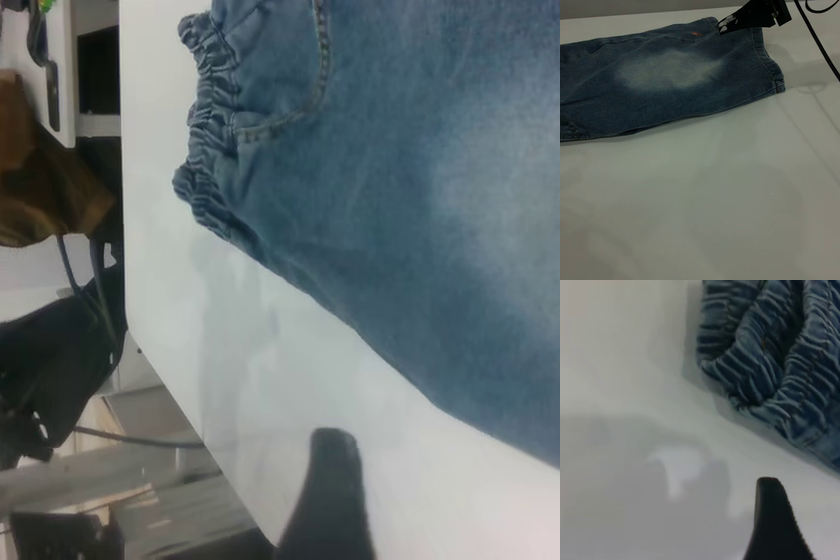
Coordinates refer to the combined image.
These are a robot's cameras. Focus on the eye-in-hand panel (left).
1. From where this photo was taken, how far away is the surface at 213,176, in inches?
about 17.9 inches
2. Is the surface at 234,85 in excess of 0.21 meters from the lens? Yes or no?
yes
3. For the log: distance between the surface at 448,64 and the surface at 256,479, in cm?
about 37.7 centimeters
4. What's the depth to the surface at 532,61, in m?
about 0.252 meters
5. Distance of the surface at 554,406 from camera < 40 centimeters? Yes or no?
yes
